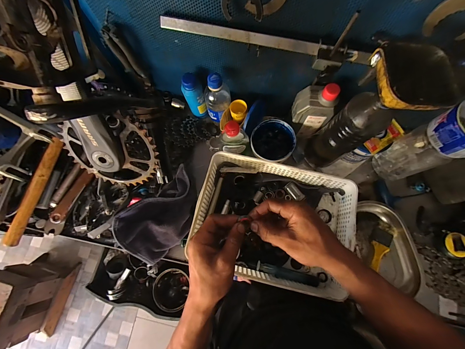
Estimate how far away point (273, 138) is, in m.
0.498
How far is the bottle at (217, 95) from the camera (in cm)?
53.0
